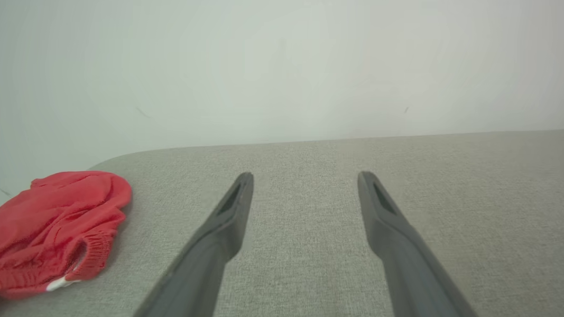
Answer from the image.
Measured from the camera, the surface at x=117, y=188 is 12.5 in away.
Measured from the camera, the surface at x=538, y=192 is 9.7 in away.
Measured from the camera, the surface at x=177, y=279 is 2.4 in away.
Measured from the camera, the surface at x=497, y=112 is 21.6 in away.
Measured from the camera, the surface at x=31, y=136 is 24.7 in away.
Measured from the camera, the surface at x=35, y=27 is 20.6 in away.
